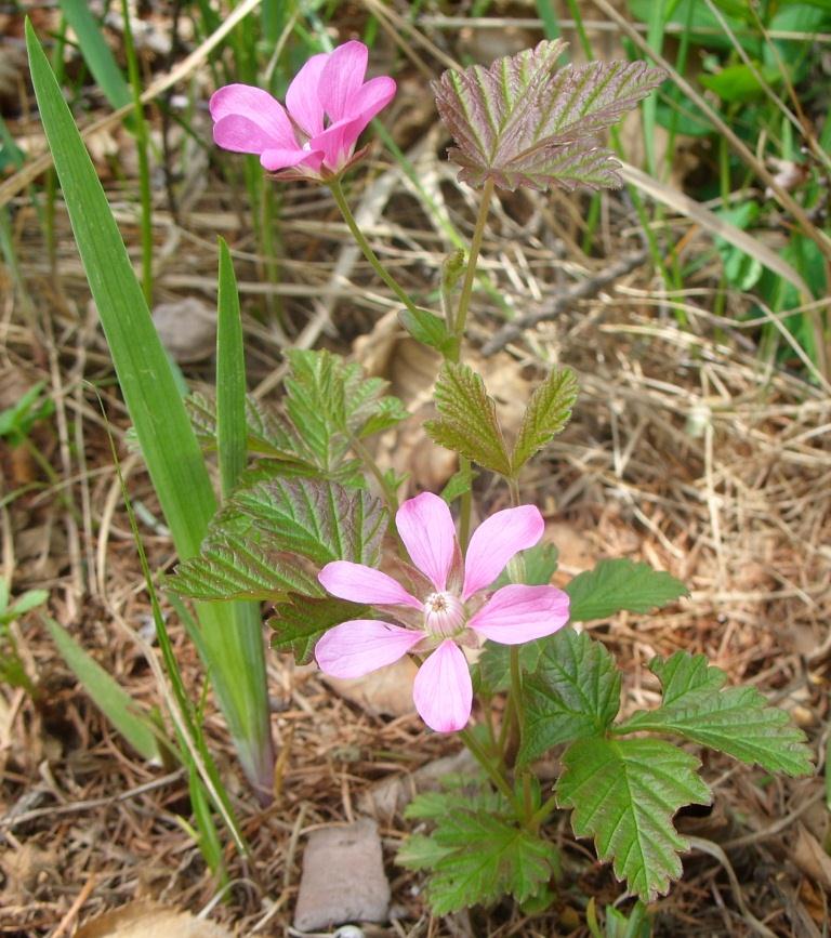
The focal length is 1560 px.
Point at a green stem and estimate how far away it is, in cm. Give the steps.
Position in the image: (472, 266)
Edges: (452, 359), (489, 180)
Size in the image = √((489 - 452)² + (359 - 180)²) = 183 px
Physical size ≈ 2.5 cm
Depth = focal length · physical size / size in the image = 1560 · 2.5 / 183 = 21.3 cm
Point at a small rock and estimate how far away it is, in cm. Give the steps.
Position in the image: (342, 877)
Edges: (322, 927), (367, 818)
Size in the image = √((367 - 322)² + (927 - 818)²) = 118 px
Physical size ≈ 1.9 cm
Depth = focal length · physical size / size in the image = 1560 · 1.9 / 118 = 25.1 cm
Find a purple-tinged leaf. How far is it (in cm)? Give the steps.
Position in the image: (539, 118)
Edges: (450, 129), (658, 83)
Size in the image = √((658 - 450)² + (129 - 83)²) = 213 px
Physical size ≈ 2.9 cm
Depth = focal length · physical size / size in the image = 1560 · 2.9 / 213 = 21.2 cm
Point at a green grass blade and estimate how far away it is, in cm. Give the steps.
Position in the image: (156, 417)
Edges: (31, 27), (269, 784)
Size in the image = √((269 - 31)² + (784 - 27)²) = 794 px
Physical size ≈ 12.2 cm
Depth = focal length · physical size / size in the image = 1560 · 12.2 / 794 = 24.0 cm
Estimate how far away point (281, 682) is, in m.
0.294
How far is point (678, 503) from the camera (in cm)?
32.3
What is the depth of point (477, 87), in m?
0.216
